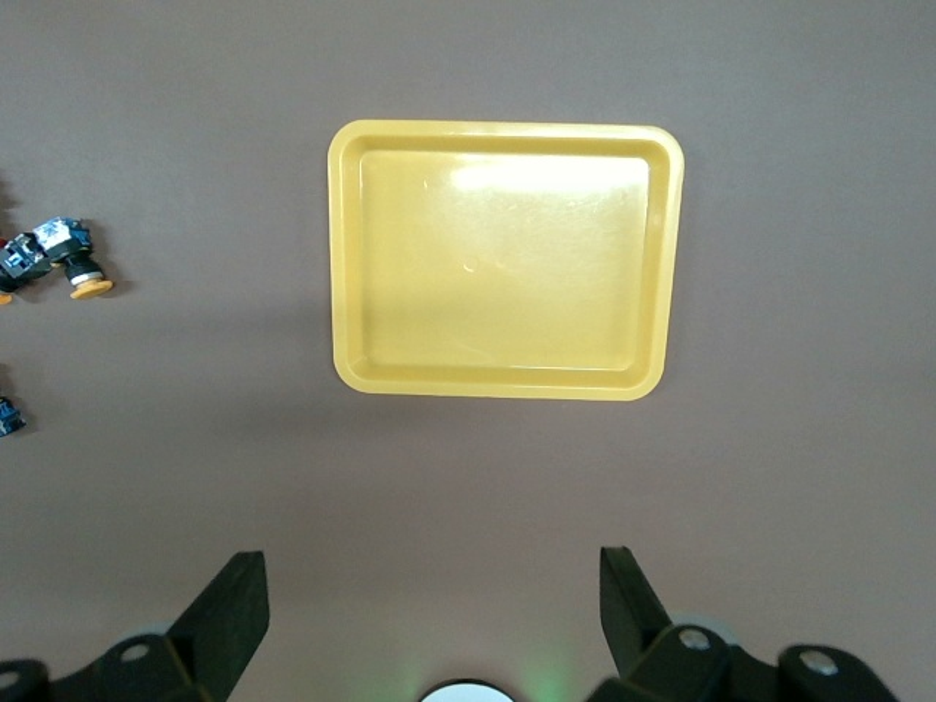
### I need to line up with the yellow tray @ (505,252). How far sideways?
4.9 centimetres right to line up with the yellow tray @ (505,252).

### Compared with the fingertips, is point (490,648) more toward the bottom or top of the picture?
Point (490,648) is nearer the bottom of the picture than the fingertips.

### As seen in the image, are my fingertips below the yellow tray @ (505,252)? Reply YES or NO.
YES.

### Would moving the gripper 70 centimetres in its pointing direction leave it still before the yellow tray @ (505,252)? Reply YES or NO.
NO

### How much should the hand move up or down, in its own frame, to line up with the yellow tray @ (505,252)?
For the arm to point straight at the yellow tray @ (505,252), its up/down shift in the gripper's own frame is 11.3 centimetres up.

